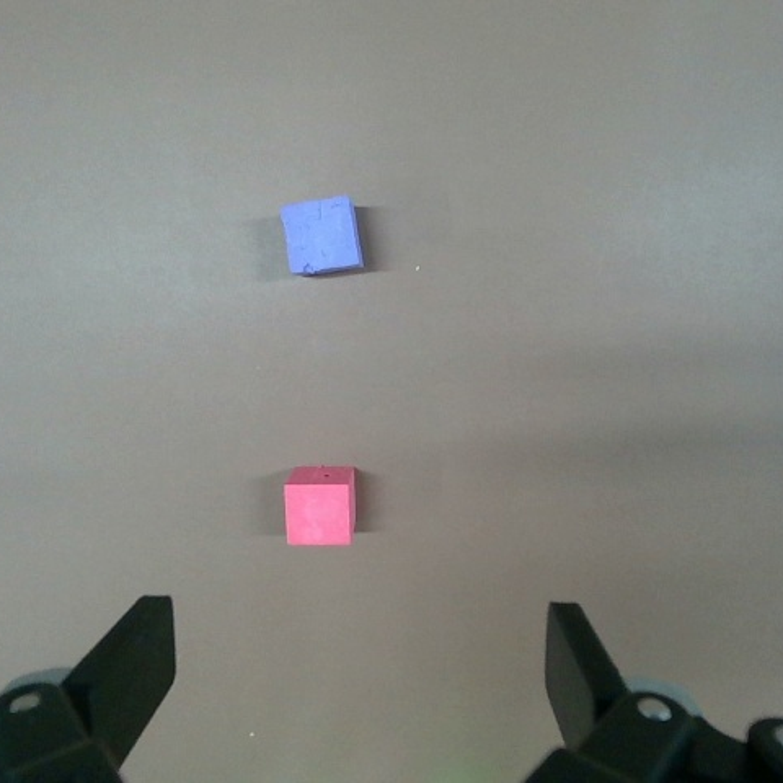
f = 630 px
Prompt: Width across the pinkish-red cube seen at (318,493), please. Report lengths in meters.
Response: 0.065

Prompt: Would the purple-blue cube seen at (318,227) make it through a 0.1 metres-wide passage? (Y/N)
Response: Y

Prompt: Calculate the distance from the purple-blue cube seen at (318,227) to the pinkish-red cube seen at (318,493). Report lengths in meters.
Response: 0.242

